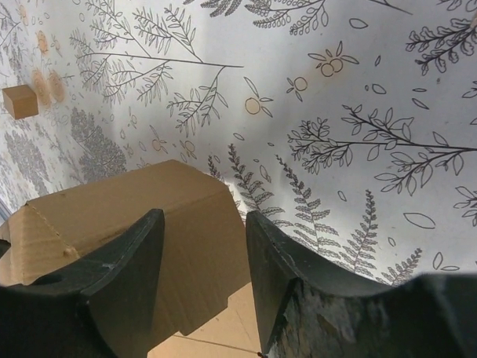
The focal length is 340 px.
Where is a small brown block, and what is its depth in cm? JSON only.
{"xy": [19, 95], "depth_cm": 34.6}
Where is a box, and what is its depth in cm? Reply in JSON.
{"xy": [65, 224], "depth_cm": 15.1}
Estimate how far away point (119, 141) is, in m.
0.262
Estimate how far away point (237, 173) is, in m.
0.183
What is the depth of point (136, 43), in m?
0.206
